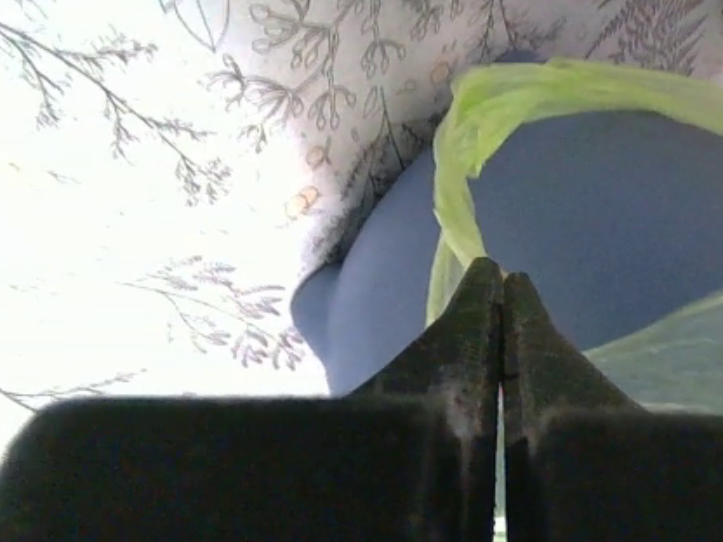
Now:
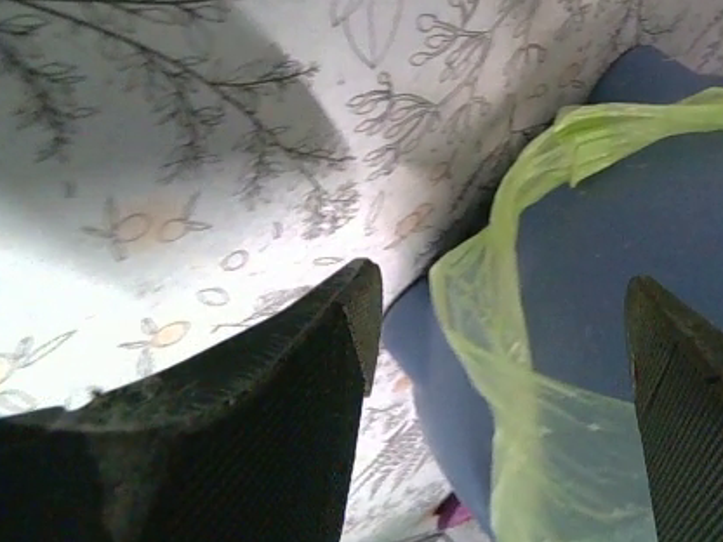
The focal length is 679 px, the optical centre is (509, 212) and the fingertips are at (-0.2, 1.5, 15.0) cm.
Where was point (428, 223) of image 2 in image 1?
[319, 207]
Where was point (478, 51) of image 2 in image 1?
[326, 43]
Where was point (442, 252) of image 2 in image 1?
[346, 239]
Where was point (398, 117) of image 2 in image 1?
[254, 98]
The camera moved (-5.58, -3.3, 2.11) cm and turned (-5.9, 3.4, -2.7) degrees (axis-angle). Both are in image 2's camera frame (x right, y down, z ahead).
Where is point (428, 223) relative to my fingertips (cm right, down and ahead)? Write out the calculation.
Match in image 1: (319, 207)
Lens distortion: small
Corrected for the turn = (319, 207) rotated by (5.9, -3.4, 2.7) degrees = (275, 126)
Disparity in x = 275 - 428 = -153 px
Pixels from centre = 275 - 509 = -234 px
Depth = (focal length * move right - pixels from centre * move ahead) / disparity = (679 * (-5.58) - (-234) * 2.11) / (-153) = (-3788.82 - (-493.74)) / (-153) = -3295.08 / (-153) = 21.5 cm
Right of the camera = (x - centre x) * depth / focal length = (428 - 509) * 21.5 / 679 = -2.6 cm
Down from the camera = (y - centre y) * depth / focal length = (223 - 212) * 21.5 / 679 = 0.3 cm
Offset = (right, down, depth) - fingertips = (-2.6, 0.3, 21.5) - (-0.2, 1.5, 15.0) = (-2.4, -1.2, 6.5) cm
If I closed now, would that point be between the fingertips? no
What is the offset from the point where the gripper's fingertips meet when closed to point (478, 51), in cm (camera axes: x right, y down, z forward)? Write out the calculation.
Match in image 1: (326, 43)
Lens distortion: small
Corrected for the turn = (326, 43) rotated by (5.9, -3.4, 2.7) degrees = (286, -47)
Disparity in x = 286 - 478 = -192 px
Pixels from centre = 286 - 509 = -223 px
Depth = (focal length * move right - pixels from centre * move ahead) / disparity = (679 * (-5.58) - (-223) * 2.11) / (-192) = (-3788.82 - (-470.53)) / (-192) = -3318.29 / (-192) = 17.3 cm
Right of the camera = (x - centre x) * depth / focal length = (478 - 509) * 17.3 / 679 = -0.8 cm
Down from the camera = (y - centre y) * depth / focal length = (51 - 212) * 17.3 / 679 = -4.1 cm
Offset = (right, down, depth) - fingertips = (-0.8, -4.1, 17.3) - (-0.2, 1.5, 15.0) = (-0.6, -5.6, 2.3) cm
If I closed now, would that point be between the fingertips? no
